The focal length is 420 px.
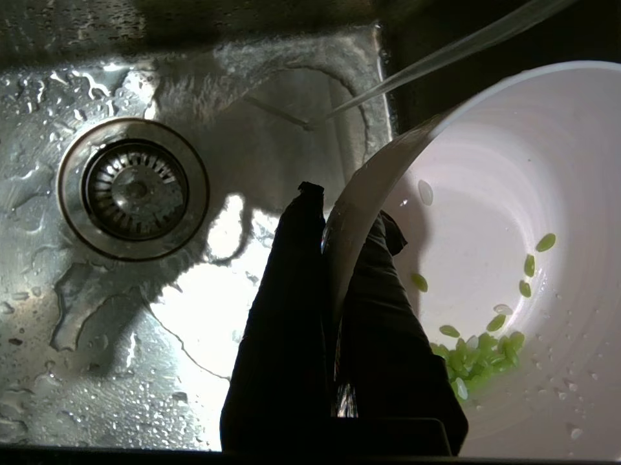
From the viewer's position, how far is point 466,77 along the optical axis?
0.911 feet

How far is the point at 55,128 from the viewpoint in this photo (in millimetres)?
302

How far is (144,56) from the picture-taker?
31.5cm

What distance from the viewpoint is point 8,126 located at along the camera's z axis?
0.958 ft

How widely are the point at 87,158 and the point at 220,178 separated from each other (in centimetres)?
10.3

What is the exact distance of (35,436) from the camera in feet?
1.08

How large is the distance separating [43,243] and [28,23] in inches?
6.03

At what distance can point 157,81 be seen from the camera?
32.1cm

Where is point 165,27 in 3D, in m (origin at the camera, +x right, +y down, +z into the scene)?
(-0.104, -0.147, 0.297)

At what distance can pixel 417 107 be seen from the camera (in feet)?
1.11

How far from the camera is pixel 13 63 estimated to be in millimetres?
285

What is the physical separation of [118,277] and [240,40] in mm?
214

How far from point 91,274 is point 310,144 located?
8.12 inches

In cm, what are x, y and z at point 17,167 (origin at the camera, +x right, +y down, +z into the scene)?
(-21.5, -4.8, 29.6)

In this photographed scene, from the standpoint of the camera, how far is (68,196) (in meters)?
0.31

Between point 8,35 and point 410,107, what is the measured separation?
29.1 centimetres

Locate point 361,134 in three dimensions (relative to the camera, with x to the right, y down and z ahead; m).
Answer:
(0.043, -0.085, 0.366)

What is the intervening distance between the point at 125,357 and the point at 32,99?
0.21 meters
